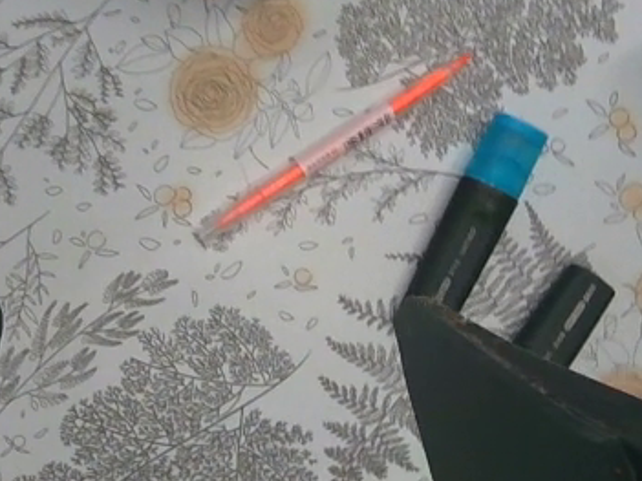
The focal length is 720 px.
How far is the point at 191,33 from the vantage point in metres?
0.32

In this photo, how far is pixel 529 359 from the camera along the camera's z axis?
0.11 m

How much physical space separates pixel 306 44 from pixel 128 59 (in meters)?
0.08

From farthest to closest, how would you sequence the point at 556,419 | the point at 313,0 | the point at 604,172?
the point at 604,172
the point at 313,0
the point at 556,419

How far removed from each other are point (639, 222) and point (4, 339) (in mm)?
295

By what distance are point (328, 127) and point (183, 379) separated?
0.13 m

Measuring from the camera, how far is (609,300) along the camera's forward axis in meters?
0.34

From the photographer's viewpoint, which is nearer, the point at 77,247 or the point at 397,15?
the point at 77,247

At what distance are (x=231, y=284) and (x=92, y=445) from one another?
96 millimetres

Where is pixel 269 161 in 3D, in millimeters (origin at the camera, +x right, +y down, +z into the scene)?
(-24, -36, 326)

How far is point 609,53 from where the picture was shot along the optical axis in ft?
1.16

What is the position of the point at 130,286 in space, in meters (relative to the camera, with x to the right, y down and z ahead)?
(-0.086, 0.021, 0.316)

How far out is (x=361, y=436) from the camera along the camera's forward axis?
33.4 centimetres

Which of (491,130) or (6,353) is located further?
(491,130)

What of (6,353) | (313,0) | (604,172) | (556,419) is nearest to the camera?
(556,419)

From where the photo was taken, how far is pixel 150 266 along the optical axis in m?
0.32

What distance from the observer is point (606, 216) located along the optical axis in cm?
35.3

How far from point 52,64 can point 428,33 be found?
6.80 inches

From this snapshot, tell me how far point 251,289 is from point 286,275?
0.056ft

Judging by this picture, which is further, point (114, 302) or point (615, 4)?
point (615, 4)

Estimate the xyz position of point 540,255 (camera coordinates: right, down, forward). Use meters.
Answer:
(0.098, 0.006, 0.348)

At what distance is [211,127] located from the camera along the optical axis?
0.32 metres

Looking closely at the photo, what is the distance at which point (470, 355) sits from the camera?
0.12 meters
